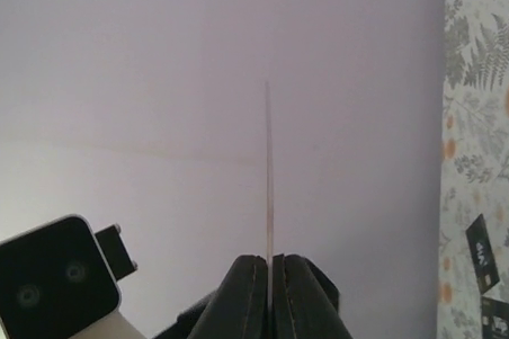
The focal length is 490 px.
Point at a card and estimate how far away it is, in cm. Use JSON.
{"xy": [478, 239], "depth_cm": 60.6}
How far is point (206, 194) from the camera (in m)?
0.752
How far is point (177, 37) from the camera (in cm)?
78.1
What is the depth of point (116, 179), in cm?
74.8
